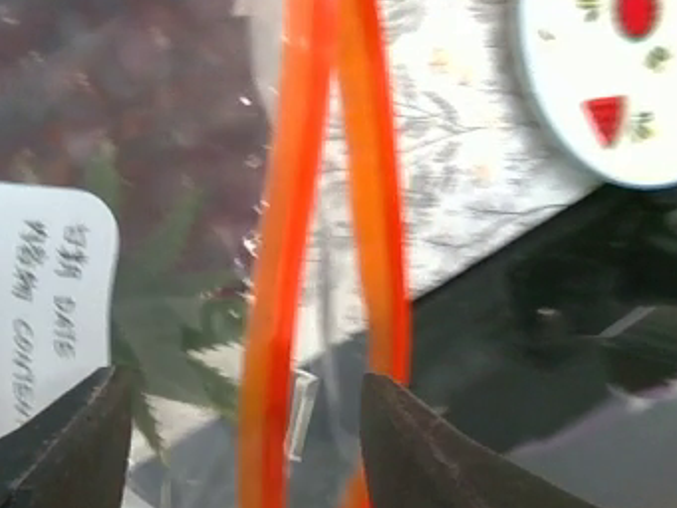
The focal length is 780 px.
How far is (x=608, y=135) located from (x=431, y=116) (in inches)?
4.77

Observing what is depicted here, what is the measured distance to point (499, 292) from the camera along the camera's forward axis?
478 mm

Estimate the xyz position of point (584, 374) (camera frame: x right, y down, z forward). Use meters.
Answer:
(0.157, 0.078, 0.517)

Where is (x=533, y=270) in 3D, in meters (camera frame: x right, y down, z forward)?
(0.116, 0.011, 0.484)

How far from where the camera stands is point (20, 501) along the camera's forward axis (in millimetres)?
79

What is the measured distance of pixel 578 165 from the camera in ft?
1.618

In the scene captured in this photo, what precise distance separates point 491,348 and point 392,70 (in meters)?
0.175

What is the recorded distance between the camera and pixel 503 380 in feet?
1.598

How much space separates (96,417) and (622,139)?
0.446 m

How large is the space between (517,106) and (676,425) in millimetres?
263

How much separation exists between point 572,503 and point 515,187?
0.399 meters

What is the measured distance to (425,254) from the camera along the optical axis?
1.477 feet

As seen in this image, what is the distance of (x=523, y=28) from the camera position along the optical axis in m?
0.445

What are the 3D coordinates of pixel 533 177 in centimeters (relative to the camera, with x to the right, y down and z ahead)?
(11.4, -4.5, 48.0)

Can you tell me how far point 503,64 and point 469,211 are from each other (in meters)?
0.085

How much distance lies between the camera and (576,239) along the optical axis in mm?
495

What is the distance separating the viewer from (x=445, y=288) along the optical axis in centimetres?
45.9

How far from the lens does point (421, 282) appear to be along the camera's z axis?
0.451 m
